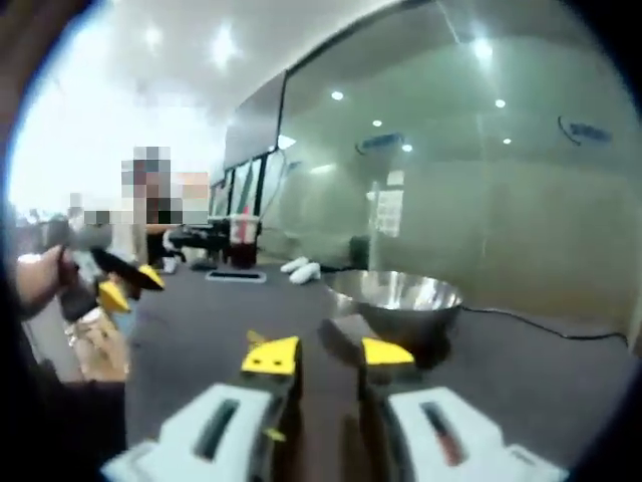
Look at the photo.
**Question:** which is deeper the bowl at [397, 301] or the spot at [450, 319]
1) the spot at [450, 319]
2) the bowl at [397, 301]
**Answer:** 2) the bowl at [397, 301]

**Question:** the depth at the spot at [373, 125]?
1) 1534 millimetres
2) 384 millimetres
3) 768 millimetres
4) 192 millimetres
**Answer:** 3) 768 millimetres

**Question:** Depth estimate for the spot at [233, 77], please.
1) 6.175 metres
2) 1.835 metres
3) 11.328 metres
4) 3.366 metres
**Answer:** 2) 1.835 metres

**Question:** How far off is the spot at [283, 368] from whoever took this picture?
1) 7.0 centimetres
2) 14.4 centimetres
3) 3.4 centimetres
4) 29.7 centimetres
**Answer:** 1) 7.0 centimetres

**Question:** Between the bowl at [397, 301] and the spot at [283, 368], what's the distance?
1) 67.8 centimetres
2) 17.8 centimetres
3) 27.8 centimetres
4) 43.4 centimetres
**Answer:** 3) 27.8 centimetres

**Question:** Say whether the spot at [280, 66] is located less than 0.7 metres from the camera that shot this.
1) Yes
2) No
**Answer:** 2) No

